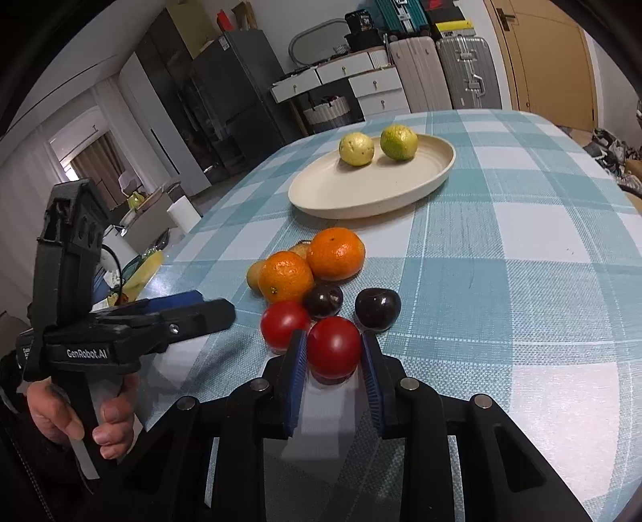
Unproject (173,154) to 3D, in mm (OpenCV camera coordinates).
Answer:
(-2238, -1732, 2625)

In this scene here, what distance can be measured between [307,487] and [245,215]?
35.4 cm

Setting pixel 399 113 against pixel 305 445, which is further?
pixel 399 113

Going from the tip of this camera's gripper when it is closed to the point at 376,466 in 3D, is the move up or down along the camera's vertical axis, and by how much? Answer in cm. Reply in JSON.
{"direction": "down", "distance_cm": 5.4}

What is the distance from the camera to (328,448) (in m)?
0.105

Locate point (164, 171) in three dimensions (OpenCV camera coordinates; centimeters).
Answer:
(-254.3, -160.5, 283.9)

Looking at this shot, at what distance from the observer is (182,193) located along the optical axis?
159.3 cm

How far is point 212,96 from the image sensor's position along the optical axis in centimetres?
176.2

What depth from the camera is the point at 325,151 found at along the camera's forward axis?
0.451 meters

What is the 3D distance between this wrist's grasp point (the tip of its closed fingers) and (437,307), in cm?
6.8

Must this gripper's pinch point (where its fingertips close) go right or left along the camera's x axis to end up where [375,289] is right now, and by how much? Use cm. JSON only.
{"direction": "right", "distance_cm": 2.4}

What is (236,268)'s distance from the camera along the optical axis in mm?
257

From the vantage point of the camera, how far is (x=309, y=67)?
1428 mm

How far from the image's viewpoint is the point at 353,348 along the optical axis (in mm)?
114

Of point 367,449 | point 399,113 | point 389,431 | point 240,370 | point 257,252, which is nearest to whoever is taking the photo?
point 389,431

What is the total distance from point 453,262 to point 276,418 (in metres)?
0.149

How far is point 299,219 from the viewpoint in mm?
278

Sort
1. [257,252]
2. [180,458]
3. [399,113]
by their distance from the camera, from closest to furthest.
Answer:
[180,458]
[257,252]
[399,113]

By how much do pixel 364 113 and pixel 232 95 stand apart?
1285mm

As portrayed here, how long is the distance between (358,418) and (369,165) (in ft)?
0.983

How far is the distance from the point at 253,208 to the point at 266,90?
2.150 m

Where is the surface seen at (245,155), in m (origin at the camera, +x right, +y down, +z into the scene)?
(-0.932, -1.309, 2.299)

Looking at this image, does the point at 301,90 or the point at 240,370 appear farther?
the point at 301,90

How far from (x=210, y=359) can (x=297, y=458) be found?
112mm

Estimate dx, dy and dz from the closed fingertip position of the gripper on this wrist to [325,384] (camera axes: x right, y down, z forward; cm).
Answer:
(-0.5, 2.5, 0.4)

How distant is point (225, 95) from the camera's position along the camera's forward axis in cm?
173.7

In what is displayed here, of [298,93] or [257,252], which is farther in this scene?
[298,93]
